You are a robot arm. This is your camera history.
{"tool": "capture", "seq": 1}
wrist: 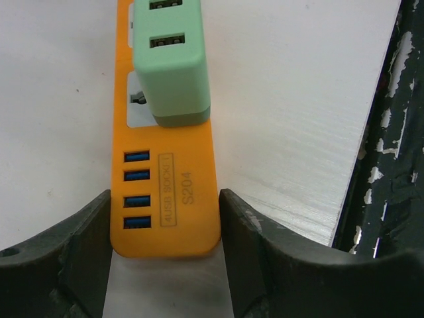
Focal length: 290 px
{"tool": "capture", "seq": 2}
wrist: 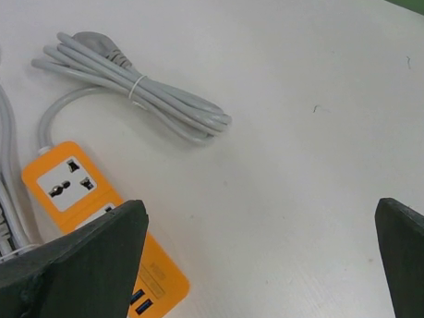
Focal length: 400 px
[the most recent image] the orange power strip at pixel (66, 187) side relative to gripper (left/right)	Left.
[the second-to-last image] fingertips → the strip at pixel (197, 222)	3.2 cm.
